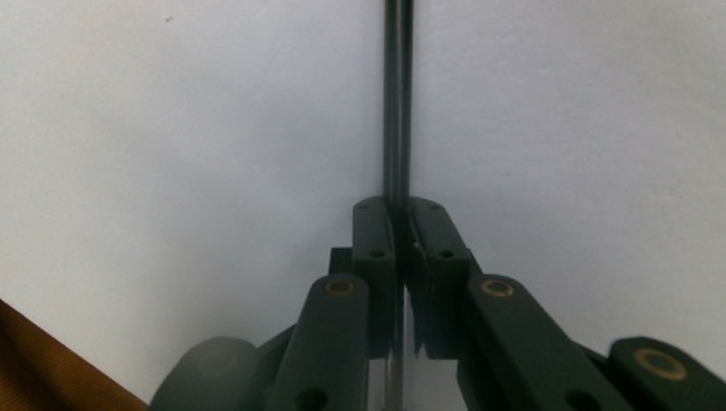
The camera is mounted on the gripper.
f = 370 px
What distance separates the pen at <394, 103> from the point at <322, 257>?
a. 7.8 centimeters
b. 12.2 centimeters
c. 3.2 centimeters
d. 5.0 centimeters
d. 5.0 centimeters
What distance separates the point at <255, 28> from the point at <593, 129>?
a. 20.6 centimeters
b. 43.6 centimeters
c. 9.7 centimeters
c. 9.7 centimeters
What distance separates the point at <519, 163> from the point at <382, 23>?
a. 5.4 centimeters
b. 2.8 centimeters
a. 5.4 centimeters
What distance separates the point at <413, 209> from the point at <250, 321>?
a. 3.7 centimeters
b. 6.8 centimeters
b. 6.8 centimeters
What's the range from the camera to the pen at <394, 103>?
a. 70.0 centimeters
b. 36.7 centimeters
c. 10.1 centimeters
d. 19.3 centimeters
c. 10.1 centimeters
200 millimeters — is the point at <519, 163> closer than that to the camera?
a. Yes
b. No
a. Yes
